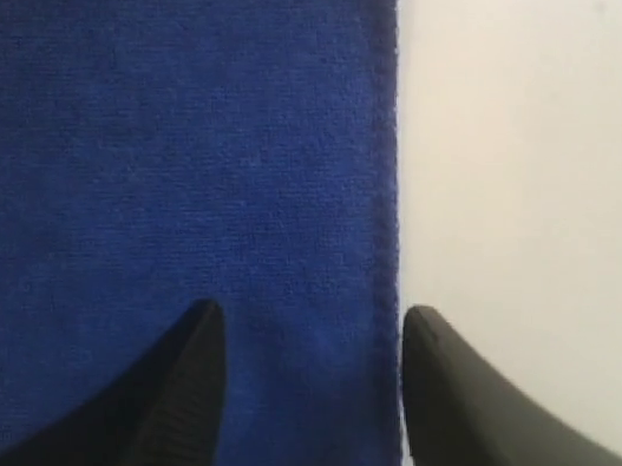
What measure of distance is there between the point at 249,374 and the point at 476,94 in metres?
0.085

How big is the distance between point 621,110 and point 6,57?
144mm

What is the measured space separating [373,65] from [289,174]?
32mm

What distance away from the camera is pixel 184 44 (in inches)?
5.23

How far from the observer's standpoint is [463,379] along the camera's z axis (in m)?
0.089

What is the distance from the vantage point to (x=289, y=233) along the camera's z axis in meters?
0.137

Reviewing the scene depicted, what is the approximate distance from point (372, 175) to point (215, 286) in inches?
1.77

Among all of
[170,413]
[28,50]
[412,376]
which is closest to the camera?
[170,413]

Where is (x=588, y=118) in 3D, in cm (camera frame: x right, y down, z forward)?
(6.6, -2.7, 13.8)

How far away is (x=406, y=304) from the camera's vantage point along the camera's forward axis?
0.460 ft

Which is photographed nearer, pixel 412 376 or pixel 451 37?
pixel 412 376

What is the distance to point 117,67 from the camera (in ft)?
0.436

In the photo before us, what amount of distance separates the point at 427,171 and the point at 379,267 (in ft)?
0.084

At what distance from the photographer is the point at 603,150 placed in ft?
0.456

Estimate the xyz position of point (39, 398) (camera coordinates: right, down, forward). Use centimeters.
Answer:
(-6.2, 3.8, 13.7)

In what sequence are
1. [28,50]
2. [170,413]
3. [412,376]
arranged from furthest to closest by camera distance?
1. [28,50]
2. [412,376]
3. [170,413]

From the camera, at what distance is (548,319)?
14.2 centimetres

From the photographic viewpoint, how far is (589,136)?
13.9cm

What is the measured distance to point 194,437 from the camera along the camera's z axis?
0.099 m

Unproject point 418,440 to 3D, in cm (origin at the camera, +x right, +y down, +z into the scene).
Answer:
(1.9, 3.7, 10.6)

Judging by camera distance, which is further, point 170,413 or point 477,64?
point 477,64

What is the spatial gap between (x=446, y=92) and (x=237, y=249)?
62 mm

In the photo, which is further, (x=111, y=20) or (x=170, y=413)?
(x=111, y=20)
